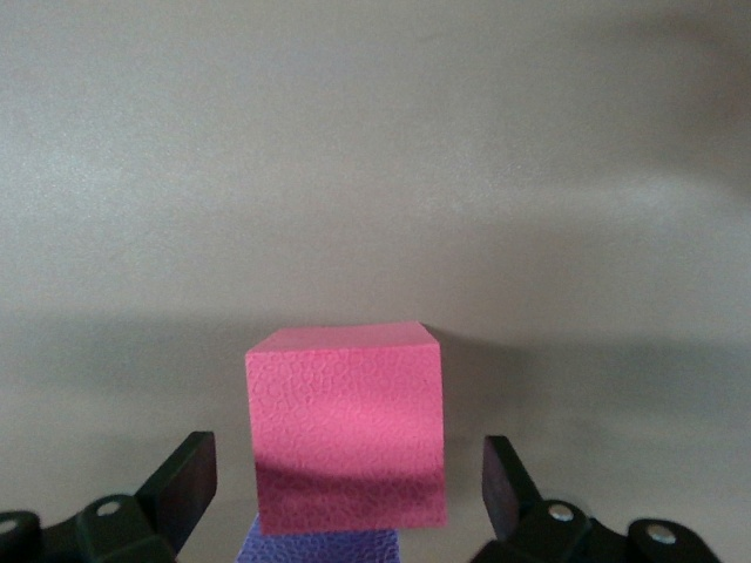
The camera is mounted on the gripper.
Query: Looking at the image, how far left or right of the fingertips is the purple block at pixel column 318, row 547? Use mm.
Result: left: 12mm
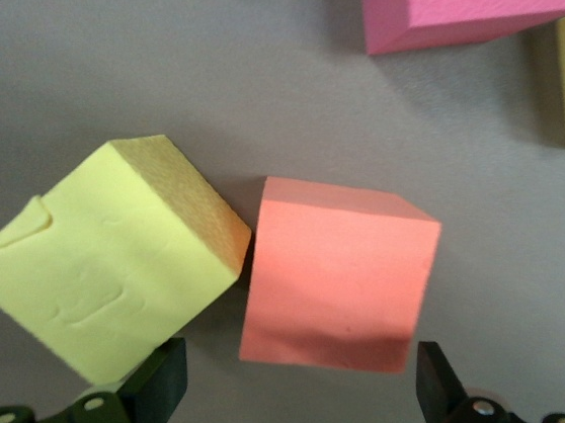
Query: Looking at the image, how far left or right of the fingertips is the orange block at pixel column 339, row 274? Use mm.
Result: right: 15mm
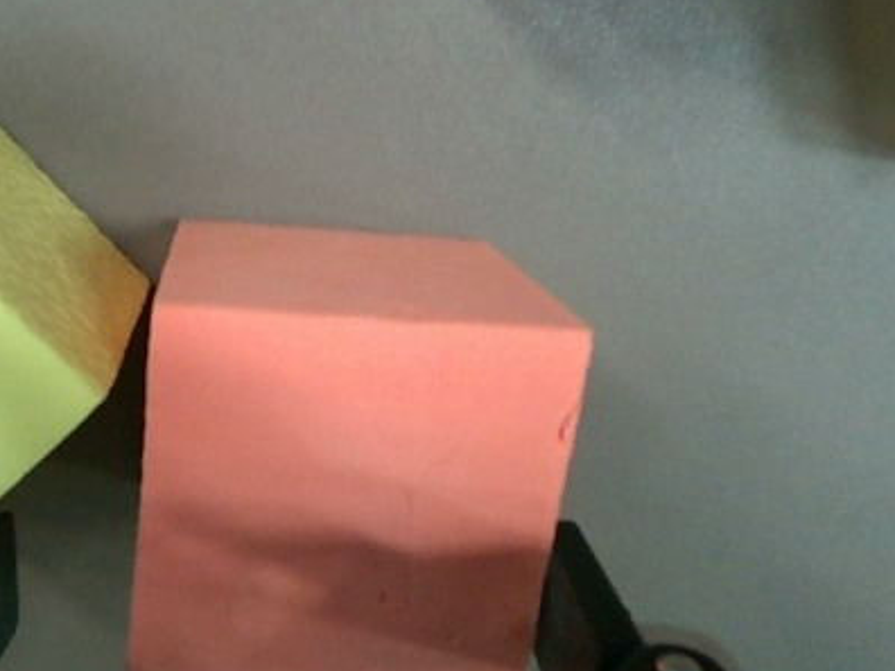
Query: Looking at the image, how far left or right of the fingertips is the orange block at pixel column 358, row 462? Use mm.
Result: right: 14mm
